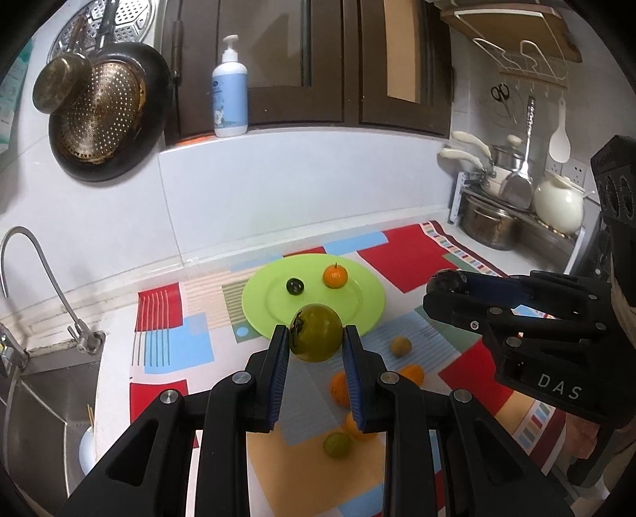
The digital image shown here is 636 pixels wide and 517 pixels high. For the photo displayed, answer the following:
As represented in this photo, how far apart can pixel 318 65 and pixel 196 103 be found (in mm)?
253

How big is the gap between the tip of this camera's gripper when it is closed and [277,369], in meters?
0.04

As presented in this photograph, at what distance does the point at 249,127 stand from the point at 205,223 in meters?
0.20

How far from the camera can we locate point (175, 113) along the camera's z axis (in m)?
0.31

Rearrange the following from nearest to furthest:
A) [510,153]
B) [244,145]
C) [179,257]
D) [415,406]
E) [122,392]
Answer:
[415,406] → [122,392] → [244,145] → [179,257] → [510,153]

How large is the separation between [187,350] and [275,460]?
193mm

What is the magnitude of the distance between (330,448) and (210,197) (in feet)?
1.29

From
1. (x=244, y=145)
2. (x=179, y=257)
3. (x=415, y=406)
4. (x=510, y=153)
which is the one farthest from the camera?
(x=510, y=153)

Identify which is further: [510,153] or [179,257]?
[510,153]

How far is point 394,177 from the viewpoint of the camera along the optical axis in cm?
51.7

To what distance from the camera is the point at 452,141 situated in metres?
0.57

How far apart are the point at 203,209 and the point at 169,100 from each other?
198mm

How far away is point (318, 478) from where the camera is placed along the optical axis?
0.17 meters

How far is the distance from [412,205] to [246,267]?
1.450 feet

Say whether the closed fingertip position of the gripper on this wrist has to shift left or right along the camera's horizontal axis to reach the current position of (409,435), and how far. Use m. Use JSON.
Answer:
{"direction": "right", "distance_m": 0.026}

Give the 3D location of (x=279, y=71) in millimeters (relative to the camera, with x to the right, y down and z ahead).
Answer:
(-71, -396, 364)

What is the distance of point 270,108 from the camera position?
390 millimetres

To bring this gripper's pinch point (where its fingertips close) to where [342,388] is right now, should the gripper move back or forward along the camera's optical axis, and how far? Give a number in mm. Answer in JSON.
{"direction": "forward", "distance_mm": 97}

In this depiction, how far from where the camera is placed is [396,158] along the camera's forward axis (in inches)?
19.37

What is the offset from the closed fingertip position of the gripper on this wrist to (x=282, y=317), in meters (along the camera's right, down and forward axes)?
(-0.047, 0.035, 0.219)

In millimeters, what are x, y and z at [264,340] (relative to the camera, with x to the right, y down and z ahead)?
(-69, 97, 320)

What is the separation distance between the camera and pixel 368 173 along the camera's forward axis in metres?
0.48

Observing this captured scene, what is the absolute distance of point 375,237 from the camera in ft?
1.78

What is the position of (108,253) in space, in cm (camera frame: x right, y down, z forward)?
(-37.1, -2.9, 32.1)

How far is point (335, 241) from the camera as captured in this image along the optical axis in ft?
1.68

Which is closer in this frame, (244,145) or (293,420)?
(293,420)
